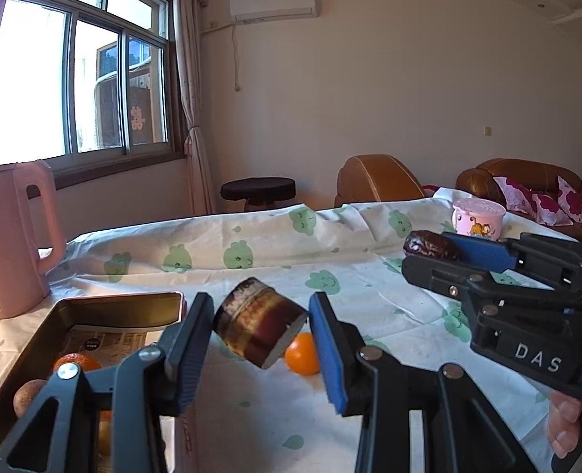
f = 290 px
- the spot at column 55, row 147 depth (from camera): 1.00 metres
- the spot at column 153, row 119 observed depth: 1.96 metres
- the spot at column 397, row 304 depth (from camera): 0.31 metres
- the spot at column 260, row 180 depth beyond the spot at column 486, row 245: 2.15 metres
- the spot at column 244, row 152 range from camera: 2.51 metres
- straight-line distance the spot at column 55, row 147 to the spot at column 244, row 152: 1.71 metres
